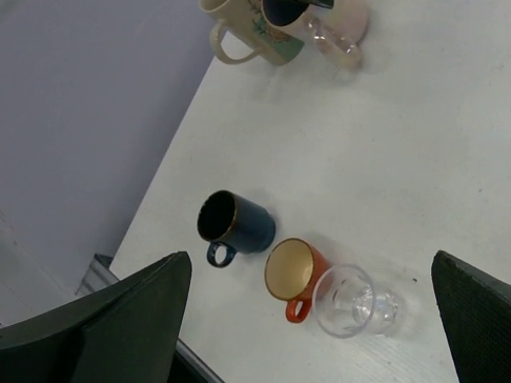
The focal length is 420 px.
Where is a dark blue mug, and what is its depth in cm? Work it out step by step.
Pixel: (237, 225)
Opposite edges: (201, 237), (266, 210)
Size in the image = √((266 - 201)² + (237 - 210)²) = 70 px
True size ≈ 8.4 cm
Distance = focal length · true size / size in the image = 420 · 8.4 / 70 = 50.4 cm
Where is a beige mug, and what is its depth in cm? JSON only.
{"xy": [225, 1], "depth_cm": 56.5}
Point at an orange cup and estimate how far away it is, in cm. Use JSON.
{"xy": [295, 265], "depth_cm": 42.2}
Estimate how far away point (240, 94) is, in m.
0.665
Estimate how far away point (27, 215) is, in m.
0.640
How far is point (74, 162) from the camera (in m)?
0.667
